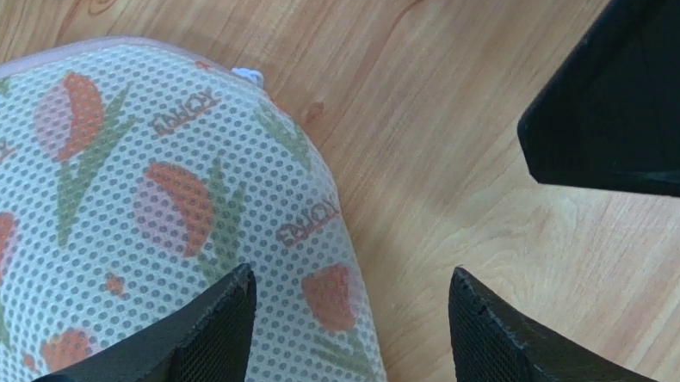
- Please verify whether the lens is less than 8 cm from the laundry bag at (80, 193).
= no
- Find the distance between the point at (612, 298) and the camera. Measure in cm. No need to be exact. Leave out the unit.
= 19
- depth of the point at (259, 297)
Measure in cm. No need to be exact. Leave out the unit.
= 16
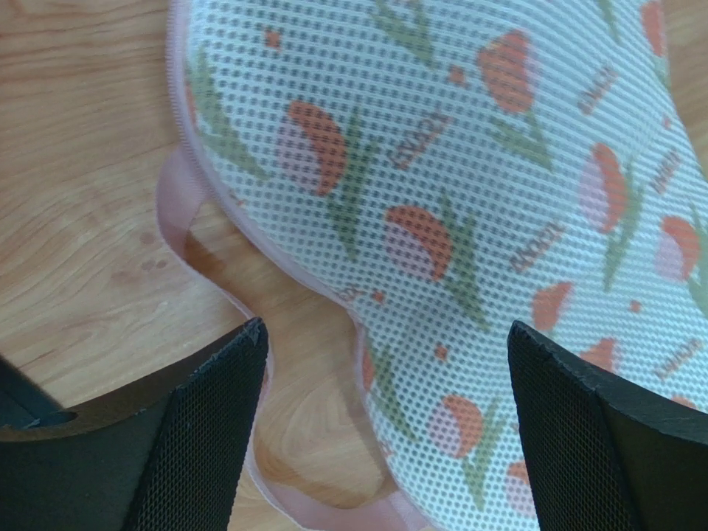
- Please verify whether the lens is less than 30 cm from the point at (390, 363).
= yes
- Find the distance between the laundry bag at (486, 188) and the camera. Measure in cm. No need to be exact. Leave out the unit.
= 17
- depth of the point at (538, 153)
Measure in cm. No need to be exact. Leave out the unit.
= 17
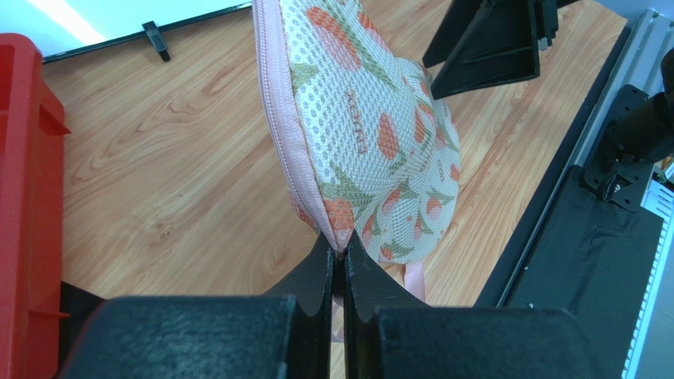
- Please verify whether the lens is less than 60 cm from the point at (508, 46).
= yes
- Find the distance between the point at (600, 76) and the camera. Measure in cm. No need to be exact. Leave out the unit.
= 49
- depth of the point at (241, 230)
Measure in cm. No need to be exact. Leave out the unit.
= 33
